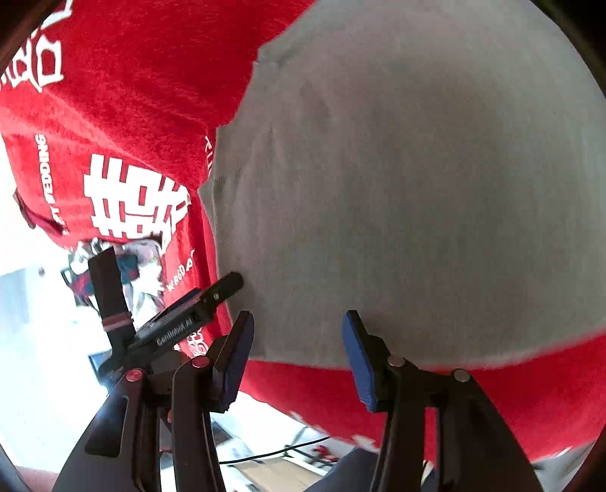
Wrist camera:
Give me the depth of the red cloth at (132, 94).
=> 18.6 centimetres or so.
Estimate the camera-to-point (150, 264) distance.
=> It's 67.3 centimetres away.
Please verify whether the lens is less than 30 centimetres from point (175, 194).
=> no
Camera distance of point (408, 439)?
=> Looks like 4.4 centimetres.
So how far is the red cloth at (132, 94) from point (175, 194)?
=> I get 31.4 centimetres.
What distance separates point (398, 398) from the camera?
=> It's roughly 6.0 centimetres from the lens.
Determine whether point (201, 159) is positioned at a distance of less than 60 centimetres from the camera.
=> yes
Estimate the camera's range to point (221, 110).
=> Approximately 23.8 centimetres.
